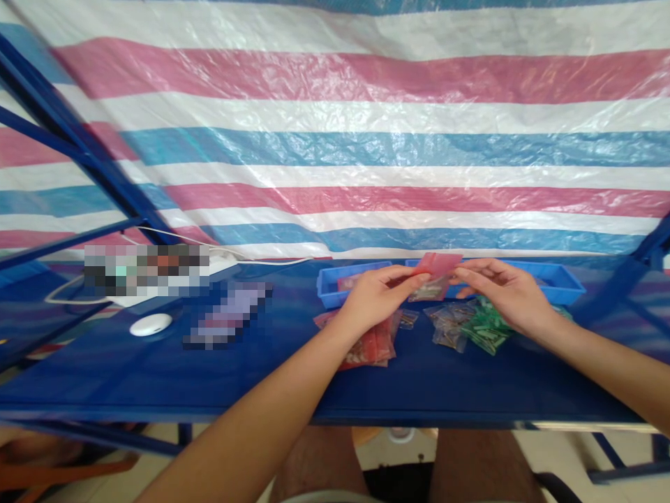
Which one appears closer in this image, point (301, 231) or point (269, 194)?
point (269, 194)

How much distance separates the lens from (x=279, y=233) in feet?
2.119

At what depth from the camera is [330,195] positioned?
0.528 metres

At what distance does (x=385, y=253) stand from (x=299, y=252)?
0.240 metres

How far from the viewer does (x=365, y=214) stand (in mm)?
536

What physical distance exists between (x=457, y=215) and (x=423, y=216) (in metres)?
0.083

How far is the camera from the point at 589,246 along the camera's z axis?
1.438 feet

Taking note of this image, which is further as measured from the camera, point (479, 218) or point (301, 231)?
point (301, 231)

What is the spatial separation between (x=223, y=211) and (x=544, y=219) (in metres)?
0.785

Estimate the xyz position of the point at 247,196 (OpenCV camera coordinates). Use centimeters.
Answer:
(-18.9, -16.4, 57.8)

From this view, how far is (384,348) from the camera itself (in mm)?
295

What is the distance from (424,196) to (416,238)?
13.2 cm

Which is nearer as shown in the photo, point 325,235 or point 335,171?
point 335,171

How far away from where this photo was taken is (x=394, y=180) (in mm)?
474

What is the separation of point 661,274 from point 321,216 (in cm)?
82.4

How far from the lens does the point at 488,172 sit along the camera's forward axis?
1.424 ft

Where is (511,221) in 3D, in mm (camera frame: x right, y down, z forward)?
(424, -97, 474)

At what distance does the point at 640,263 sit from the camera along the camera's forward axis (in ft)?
1.263

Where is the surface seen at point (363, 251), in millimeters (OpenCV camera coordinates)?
(77, -1, 588)

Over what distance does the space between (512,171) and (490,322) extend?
1.382 ft

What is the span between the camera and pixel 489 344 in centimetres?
27.8
